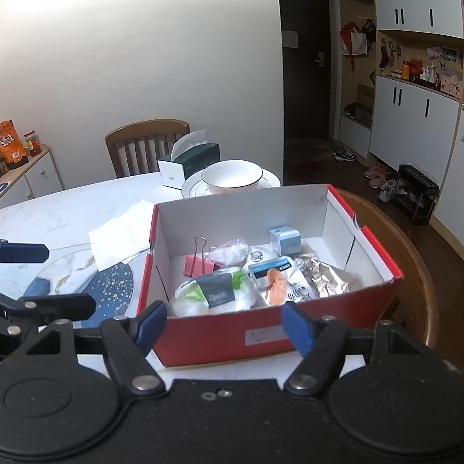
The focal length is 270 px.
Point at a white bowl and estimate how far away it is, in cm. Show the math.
Location: (228, 176)
Endpoints: (201, 178), (263, 173)
Size in pixels = sqrt((263 - 201)**2 + (178 - 173)**2) = 62 px
True size ~ 11.7 cm
Depth = focal length * true size / size in pixels = 270 * 11.7 / 62 = 51.0 cm
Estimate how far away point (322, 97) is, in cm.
263.5
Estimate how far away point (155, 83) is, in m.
1.094
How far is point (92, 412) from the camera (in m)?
0.042
